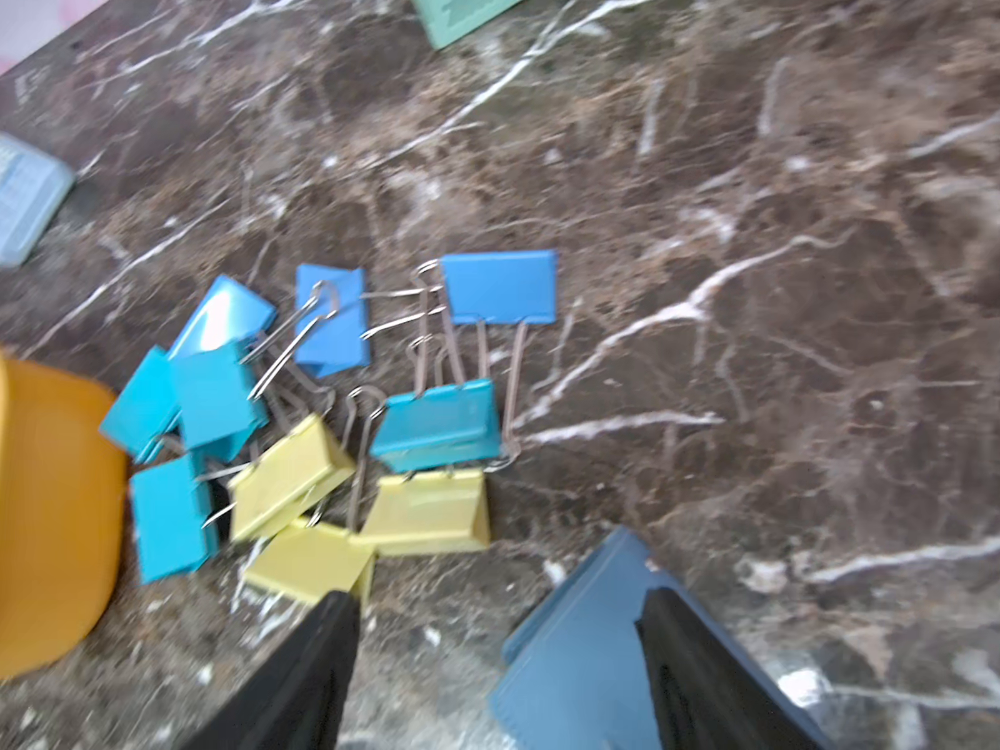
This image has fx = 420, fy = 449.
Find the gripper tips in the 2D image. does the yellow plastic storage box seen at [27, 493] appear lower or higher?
higher
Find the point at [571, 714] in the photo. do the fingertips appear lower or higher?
higher
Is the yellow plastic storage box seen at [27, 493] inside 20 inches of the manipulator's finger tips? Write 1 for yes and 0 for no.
1
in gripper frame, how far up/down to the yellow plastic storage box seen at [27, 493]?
down: 1.7 inches
